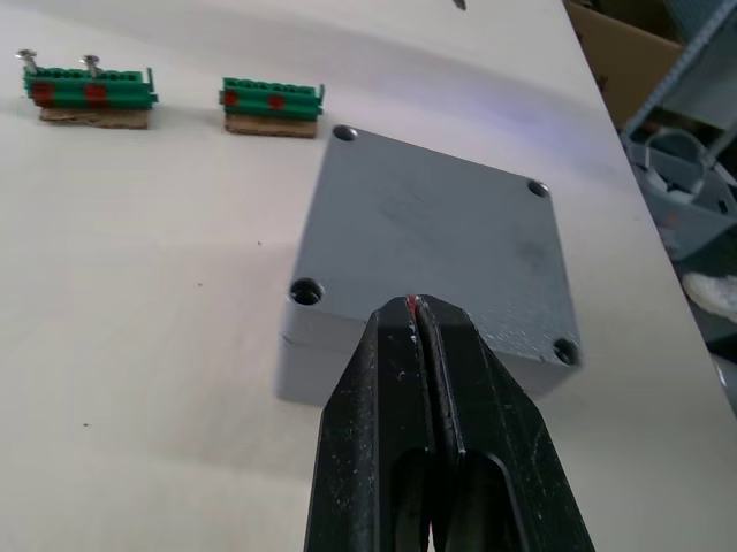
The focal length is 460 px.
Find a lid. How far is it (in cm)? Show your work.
Pixel: (445, 243)
Endpoints: (309, 214), (566, 275)
Span in the image = sqrt((566 - 309)^2 + (275 - 214)^2) = 264 px
Real span ≈ 7.6 cm
Depth = focal length * real span / span in the image = 460 * 7.6 / 264 = 13.2 cm
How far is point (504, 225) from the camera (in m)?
0.14
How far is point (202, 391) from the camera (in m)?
0.14
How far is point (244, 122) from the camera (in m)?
0.21
